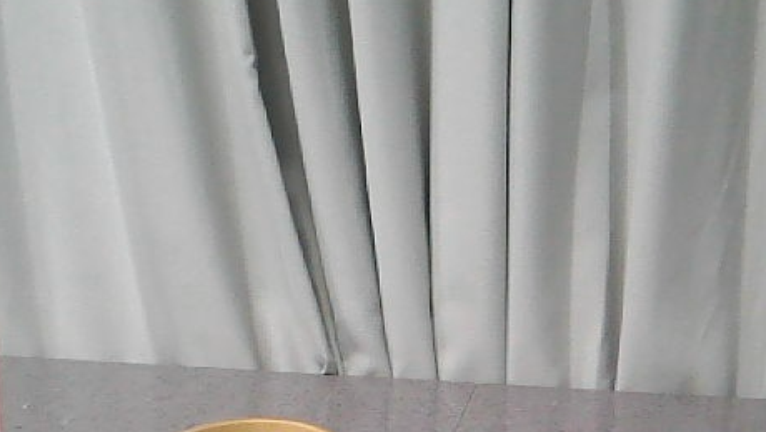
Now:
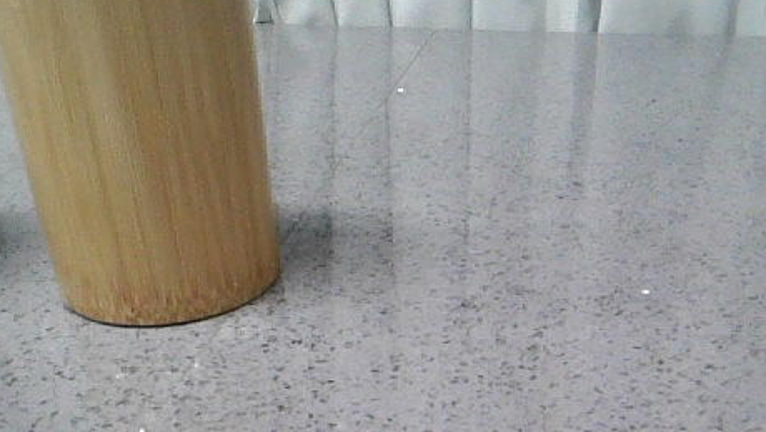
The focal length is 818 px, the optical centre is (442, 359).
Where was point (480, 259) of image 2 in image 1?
out of view
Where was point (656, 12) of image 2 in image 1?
[666, 375]
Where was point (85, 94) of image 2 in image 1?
out of view
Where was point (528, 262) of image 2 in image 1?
out of view
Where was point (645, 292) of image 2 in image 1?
out of view
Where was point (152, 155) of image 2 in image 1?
out of view
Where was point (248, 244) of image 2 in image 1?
out of view
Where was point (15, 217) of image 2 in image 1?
out of view
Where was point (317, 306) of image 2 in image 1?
out of view
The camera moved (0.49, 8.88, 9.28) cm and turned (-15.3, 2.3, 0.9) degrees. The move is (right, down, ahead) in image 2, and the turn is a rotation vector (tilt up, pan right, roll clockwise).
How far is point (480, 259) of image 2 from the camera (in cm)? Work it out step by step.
In image 1: out of view, so can't triangulate
Depth ≈ 33.1 cm
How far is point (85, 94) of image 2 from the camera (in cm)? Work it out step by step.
In image 1: out of view, so can't triangulate
Depth ≈ 24.2 cm
